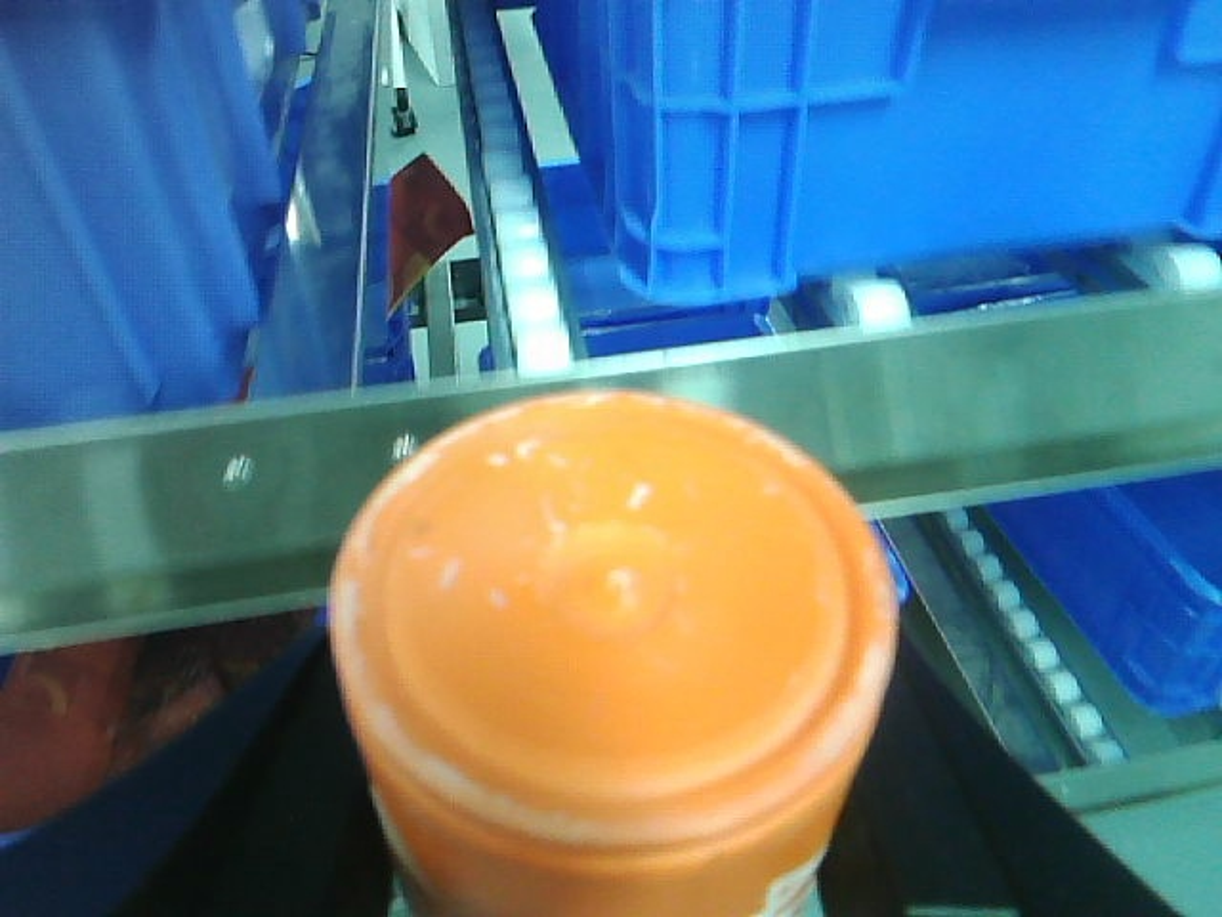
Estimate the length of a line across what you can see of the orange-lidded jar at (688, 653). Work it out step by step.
Actual size ≈ 4.8 cm
Endpoints: (333, 653), (894, 653)
Size in pixels = 894 - 333 = 561 px
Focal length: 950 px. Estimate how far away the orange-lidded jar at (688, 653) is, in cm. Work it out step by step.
Depth = focal length * actual size / size in pixels = 950 * 4.8 / 561 = 8.1 cm
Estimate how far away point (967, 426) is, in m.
0.377
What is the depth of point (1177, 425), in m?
0.397
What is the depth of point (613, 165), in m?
0.395
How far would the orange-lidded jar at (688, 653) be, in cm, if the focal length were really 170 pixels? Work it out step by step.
Depth = focal length * actual size / size in pixels = 170 * 4.8 / 561 = 1.5 cm
